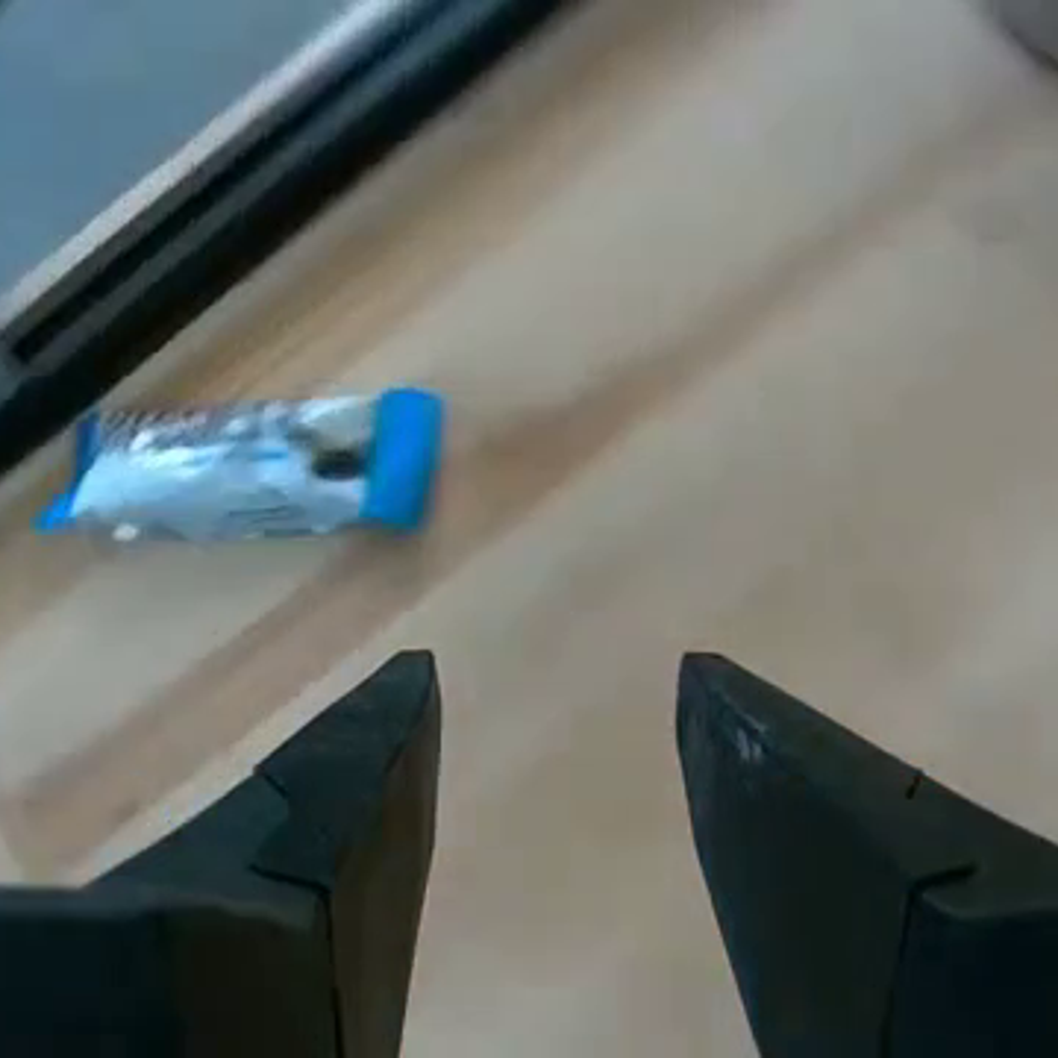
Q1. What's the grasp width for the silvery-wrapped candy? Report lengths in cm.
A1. 3.2 cm

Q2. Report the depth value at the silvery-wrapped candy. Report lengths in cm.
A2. 21.8 cm

